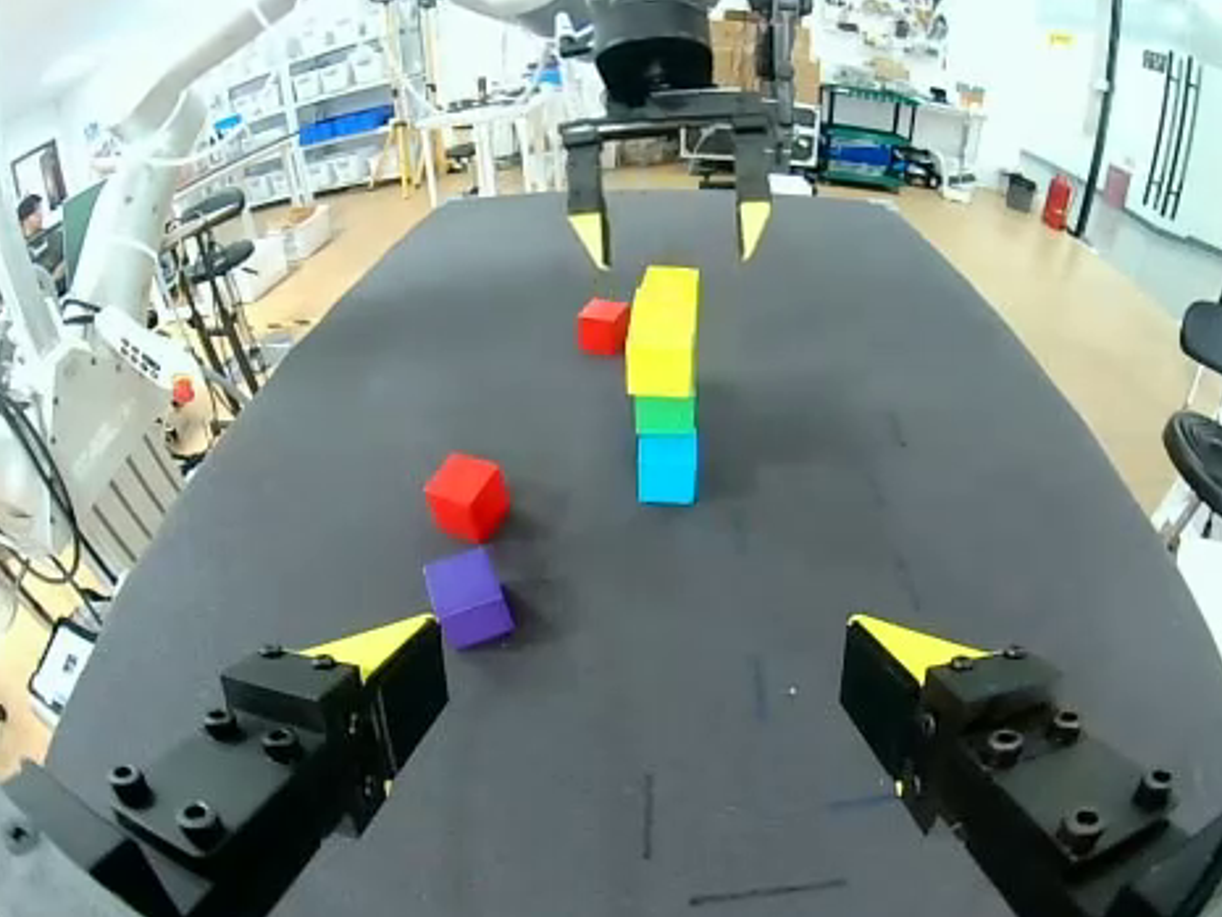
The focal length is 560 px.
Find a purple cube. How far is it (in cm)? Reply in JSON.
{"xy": [463, 581], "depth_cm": 21.7}
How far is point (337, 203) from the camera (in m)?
3.573
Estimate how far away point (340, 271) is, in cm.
247.3
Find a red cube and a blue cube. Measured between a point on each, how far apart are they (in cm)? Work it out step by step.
Red cube: at (469, 495), depth ≈ 25.6 cm
Blue cube: at (666, 474), depth ≈ 28.9 cm
Difference across the image ≈ 9.6 cm
Depth difference = 28.9 − 25.6 = 3.3 cm
Total distance = √(difference across the image² + depth difference²) = √(9.6² + 3.3²) = 10.2 cm
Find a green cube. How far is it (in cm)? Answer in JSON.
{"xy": [660, 416], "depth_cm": 27.9}
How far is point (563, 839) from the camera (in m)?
0.162
